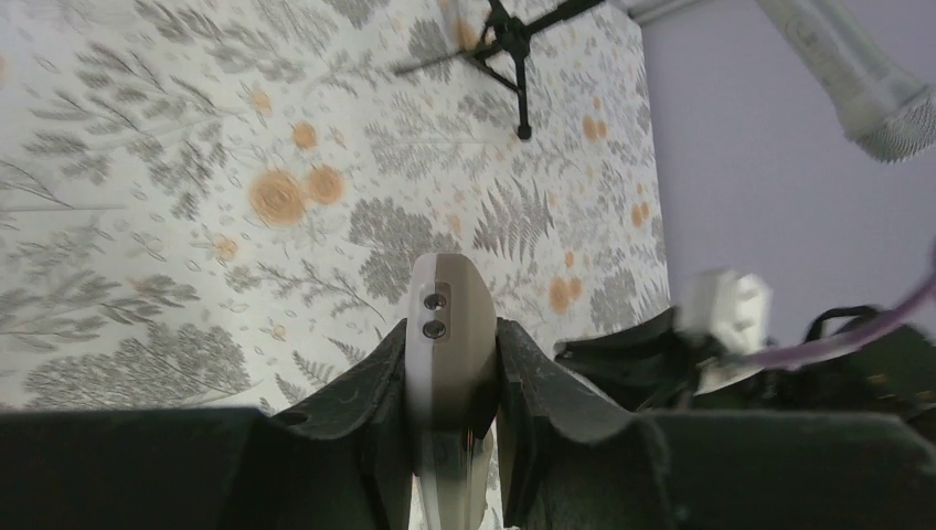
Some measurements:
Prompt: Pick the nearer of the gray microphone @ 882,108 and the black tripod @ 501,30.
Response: gray microphone

